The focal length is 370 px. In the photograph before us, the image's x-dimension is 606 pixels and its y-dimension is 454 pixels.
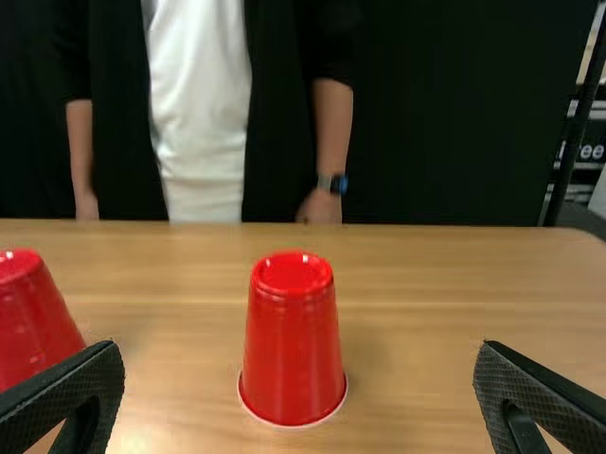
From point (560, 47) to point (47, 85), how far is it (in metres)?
1.130

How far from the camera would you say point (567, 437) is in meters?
0.063

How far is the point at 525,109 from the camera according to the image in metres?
0.910

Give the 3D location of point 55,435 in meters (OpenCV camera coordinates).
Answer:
(-0.182, 0.157, 0.275)

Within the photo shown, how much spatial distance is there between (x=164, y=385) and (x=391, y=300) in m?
0.262

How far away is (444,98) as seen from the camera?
883 mm

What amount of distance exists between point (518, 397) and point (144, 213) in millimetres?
680

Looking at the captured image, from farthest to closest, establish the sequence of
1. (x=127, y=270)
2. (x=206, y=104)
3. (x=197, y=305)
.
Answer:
1. (x=206, y=104)
2. (x=127, y=270)
3. (x=197, y=305)

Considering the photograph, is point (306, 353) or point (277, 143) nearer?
point (306, 353)

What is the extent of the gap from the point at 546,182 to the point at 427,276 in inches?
29.81

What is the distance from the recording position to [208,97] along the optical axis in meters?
0.582

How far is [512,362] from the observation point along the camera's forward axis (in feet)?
0.257

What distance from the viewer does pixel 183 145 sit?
0.608m

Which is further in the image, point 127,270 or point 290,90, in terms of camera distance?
point 290,90

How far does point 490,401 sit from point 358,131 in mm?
864

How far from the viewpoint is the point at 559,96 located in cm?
90.5

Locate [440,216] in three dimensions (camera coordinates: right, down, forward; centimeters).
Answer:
(39.7, -3.5, 101.2)

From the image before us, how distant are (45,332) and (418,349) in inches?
12.98

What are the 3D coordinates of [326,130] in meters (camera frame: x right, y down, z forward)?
(0.053, -0.178, 0.669)

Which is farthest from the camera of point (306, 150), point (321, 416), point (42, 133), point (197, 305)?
point (42, 133)

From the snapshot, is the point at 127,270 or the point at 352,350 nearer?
the point at 352,350

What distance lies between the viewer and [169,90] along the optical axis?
573 mm

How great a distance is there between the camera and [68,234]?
0.607m
